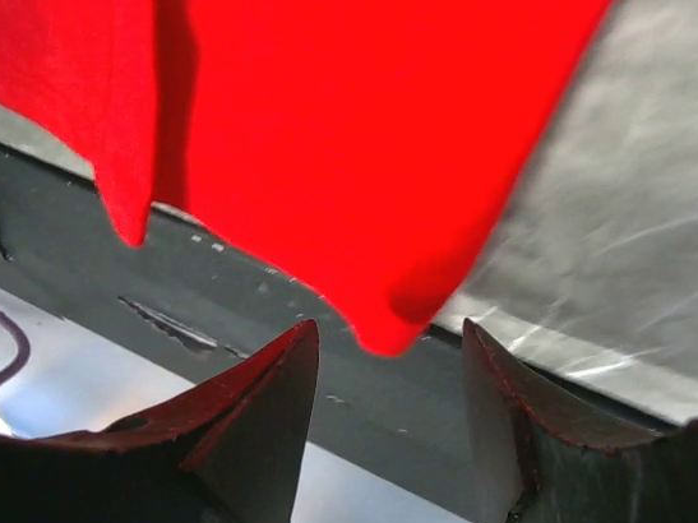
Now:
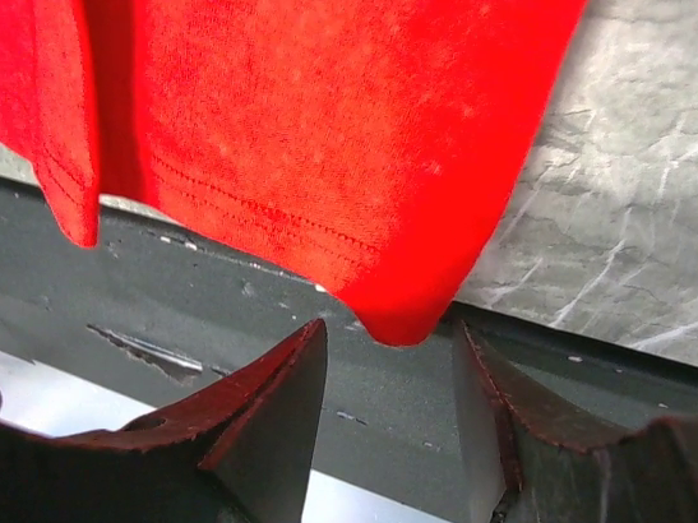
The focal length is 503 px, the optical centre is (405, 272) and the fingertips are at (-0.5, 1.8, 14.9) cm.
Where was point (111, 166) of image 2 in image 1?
[161, 182]
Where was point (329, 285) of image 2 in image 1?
[330, 295]
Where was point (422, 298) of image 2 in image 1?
[406, 316]
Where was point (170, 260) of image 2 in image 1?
[199, 255]
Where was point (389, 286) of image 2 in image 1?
[379, 306]
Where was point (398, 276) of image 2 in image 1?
[387, 300]
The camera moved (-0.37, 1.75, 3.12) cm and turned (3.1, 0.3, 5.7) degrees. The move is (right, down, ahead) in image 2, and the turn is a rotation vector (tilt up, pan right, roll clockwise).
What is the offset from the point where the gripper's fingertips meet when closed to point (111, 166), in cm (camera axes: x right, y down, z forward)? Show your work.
Same point in image 1: (161, 182)
Lens distortion: small
Without the rotation = (161, 182) rotated by (-3.1, -0.3, -5.7) degrees = (153, 234)
Disparity in y = 234 − 166 = 68 px
Pixels from centre = 234 − 272 = -38 px
Depth = (focal length × move down − pixels from centre × move ahead) ÷ disparity = (503 × 1.75 − (-38) × 3.12) ÷ 68 = (880.25 − (-118.56)) ÷ 68 = 998.81 ÷ 68 = 14.7 cm
Right of the camera = (x − centre x) × depth ÷ focal length = (111 − 405) × 14.7 ÷ 503 = -8.6 cm
Down from the camera = (y − centre y) × depth ÷ focal length = (166 − 272) × 14.7 ÷ 503 = -3.1 cm
Offset = (right, down, depth) − fingertips = (-8.6, -3.1, 14.7) − (-0.5, 1.8, 14.9) = (-8.1, -4.9, -0.2) cm
Between the fingers? no
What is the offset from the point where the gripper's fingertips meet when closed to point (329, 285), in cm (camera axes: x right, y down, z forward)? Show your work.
Same point in image 1: (330, 295)
Lens distortion: small
Without the rotation = (330, 295) rotated by (-3.1, -0.3, -5.7) degrees = (331, 330)
Disparity in y = 330 − 285 = 45 px
Pixels from centre = 330 − 272 = 58 px
Depth = (focal length × move down − pixels from centre × move ahead) ÷ disparity = (503 × 1.75 − 58 × 3.12) ÷ 45 = (880.25 − 180.96) ÷ 45 = 699.29 ÷ 45 = 15.5 cm
Right of the camera = (x − centre x) × depth ÷ focal length = (329 − 405) × 15.5 ÷ 503 = -2.3 cm
Down from the camera = (y − centre y) × depth ÷ focal length = (285 − 272) × 15.5 ÷ 503 = 0.4 cm
Offset = (right, down, depth) − fingertips = (-2.3, 0.4, 15.5) − (-0.5, 1.8, 14.9) = (-1.8, -1.4, 0.6) cm
Between the fingers? maybe
